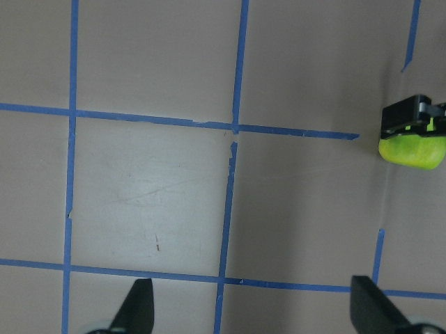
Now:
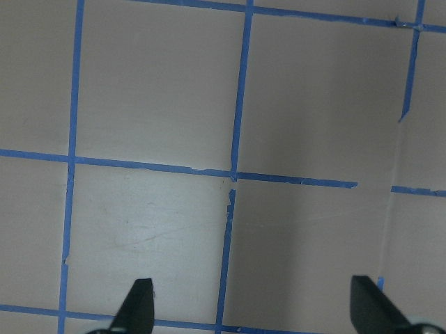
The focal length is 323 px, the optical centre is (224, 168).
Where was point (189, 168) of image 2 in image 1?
[191, 120]
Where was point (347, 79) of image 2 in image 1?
[349, 28]
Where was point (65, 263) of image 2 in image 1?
[69, 217]
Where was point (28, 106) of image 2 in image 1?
[28, 59]
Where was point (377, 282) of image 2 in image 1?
[378, 234]
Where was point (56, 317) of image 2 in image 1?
[61, 271]
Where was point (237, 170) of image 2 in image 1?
[239, 122]
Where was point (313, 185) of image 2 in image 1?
[315, 137]
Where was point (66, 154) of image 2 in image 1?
[67, 107]
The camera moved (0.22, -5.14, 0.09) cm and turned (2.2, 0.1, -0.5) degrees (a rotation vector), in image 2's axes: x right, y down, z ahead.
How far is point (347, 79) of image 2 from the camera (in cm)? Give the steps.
Match in image 1: (349, 28)
Lens distortion: small
Corrected for the turn = (349, 28) rotated by (-2.2, -0.1, 0.5) degrees = (348, 44)
Disparity in y = 44 - 79 = -35 px
Pixels from centre = 44 - 168 = -124 px
Depth = (focal length * move down - pixels from centre * move ahead) / disparity = (323 * (-5.14) - (-124) * 0.09) / (-35) = (-1660.22 - (-11.16)) / (-35) = -1649.06 / (-35) = 47.1 cm
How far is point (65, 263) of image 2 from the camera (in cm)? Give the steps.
Match in image 1: (69, 217)
Lens distortion: small
Corrected for the turn = (69, 217) rotated by (-2.2, -0.1, 0.5) degrees = (67, 228)
Disparity in y = 228 - 263 = -35 px
Pixels from centre = 228 - 168 = 60 px
Depth = (focal length * move down - pixels from centre * move ahead) / disparity = (323 * (-5.14) - 60 * 0.09) / (-35) = (-1660.22 - 5.4) / (-35) = -1665.62 / (-35) = 47.6 cm
